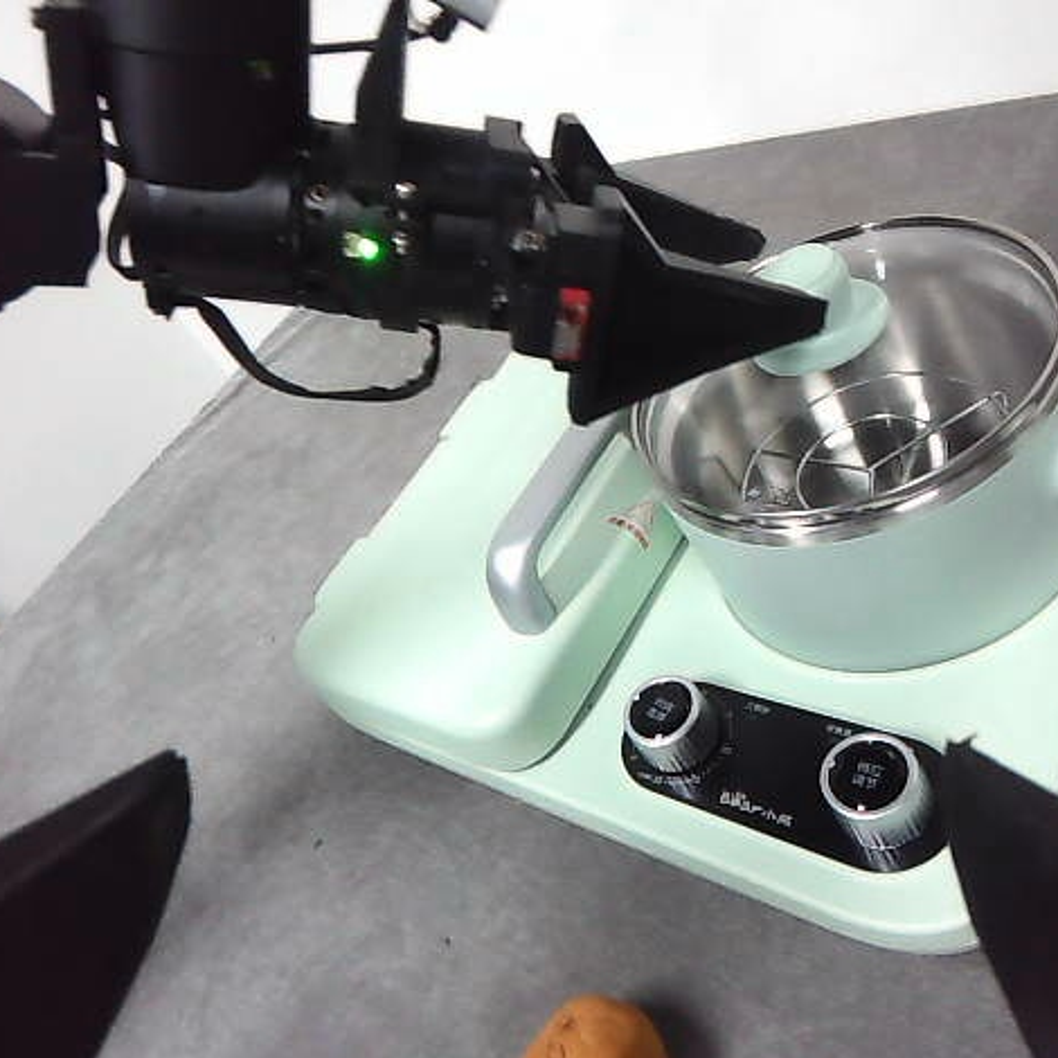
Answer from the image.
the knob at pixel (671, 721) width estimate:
3.7 centimetres
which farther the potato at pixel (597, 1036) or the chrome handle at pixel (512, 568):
the chrome handle
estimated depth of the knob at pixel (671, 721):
38.9 centimetres
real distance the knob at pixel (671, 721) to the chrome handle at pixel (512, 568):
9.1 centimetres
